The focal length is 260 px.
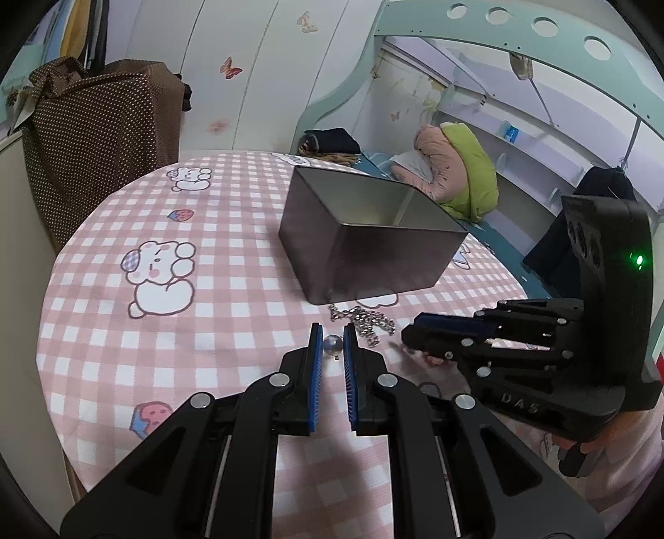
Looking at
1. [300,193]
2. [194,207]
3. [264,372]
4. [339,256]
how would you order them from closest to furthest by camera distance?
[264,372], [339,256], [300,193], [194,207]

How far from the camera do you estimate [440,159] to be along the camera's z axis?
132.0 centimetres

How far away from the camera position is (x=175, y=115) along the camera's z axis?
27.29 inches

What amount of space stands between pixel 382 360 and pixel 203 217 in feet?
0.688

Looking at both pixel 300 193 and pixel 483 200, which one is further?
pixel 483 200

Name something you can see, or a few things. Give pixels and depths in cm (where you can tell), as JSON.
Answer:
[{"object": "small silver bead earring", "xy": [333, 345], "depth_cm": 13.9}, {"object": "open grey metal tin", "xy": [374, 265], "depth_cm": 17.7}, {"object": "silver chain", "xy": [365, 321]}]

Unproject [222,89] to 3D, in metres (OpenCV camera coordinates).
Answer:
(-0.590, -0.954, 1.034)

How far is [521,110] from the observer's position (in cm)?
117.3

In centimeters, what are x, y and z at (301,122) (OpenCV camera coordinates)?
(-18.9, -88.4, 138.2)

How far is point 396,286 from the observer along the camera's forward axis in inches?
8.33

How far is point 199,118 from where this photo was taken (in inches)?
42.65

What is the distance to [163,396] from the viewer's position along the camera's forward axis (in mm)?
96

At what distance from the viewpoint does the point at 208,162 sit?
32.5cm

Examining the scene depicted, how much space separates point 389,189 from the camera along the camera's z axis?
0.841ft

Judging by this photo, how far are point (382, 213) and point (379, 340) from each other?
15.4 cm

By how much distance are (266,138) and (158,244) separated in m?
1.439

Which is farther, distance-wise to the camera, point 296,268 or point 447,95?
point 447,95

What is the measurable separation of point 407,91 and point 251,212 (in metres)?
1.885
